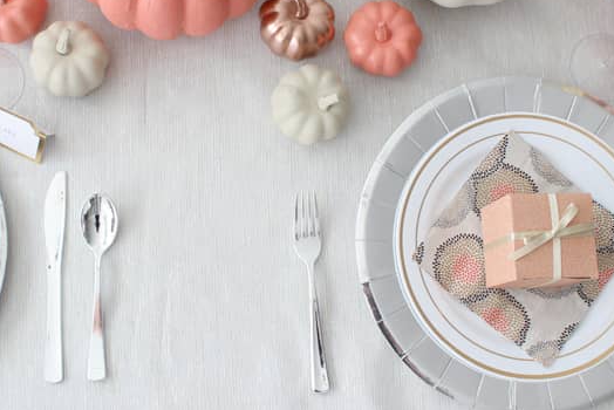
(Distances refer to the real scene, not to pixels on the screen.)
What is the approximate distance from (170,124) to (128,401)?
1.20 ft

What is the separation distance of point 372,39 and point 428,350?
0.41m

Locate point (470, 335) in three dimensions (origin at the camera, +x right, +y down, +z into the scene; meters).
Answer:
(0.20, 0.16, 0.93)

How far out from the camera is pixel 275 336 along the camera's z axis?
3.05ft

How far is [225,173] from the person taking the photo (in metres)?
0.96

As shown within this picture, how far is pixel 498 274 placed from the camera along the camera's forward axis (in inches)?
36.0

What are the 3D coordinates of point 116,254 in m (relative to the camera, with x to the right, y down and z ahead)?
(-0.25, 0.07, 0.92)

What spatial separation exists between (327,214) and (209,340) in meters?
0.23

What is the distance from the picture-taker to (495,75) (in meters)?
1.03

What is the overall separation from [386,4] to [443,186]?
260 millimetres

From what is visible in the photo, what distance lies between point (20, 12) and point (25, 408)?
514 millimetres

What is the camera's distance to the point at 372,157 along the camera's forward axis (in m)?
0.98

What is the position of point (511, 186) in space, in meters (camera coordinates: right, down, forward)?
(0.26, -0.03, 0.97)

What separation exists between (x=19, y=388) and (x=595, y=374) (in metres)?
0.72

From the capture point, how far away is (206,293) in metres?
0.93

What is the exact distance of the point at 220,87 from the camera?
98 centimetres

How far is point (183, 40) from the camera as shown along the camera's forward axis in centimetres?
99

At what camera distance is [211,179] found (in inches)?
37.6
